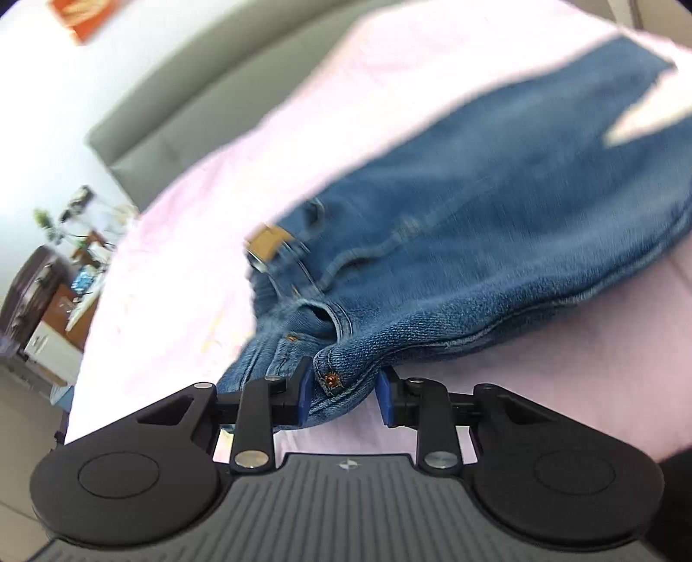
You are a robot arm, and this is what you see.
Range to the spot at (91, 278), in cm? Number only.
=> 118.5
Estimate depth: the spot at (482, 470). In cm, please. Number only.
=> 5.3
distance camera the spot at (79, 223)
In cm, please. Number only.
=> 115.3
Say the depth of the spot at (123, 199). In cm, please. Number only.
=> 114.2
Now find how far the spot at (182, 267) is from the spot at (293, 20). In cm, please. Number only.
=> 97.3
Give the depth of the spot at (293, 20) relative to the camera. In cm, please. Number only.
=> 81.7
If I'm looking through this camera, how far away is the spot at (548, 383), in cm? Number only.
=> 15.1
What's the camera's distance to the spot at (182, 267), in cm? Number only.
=> 49.7
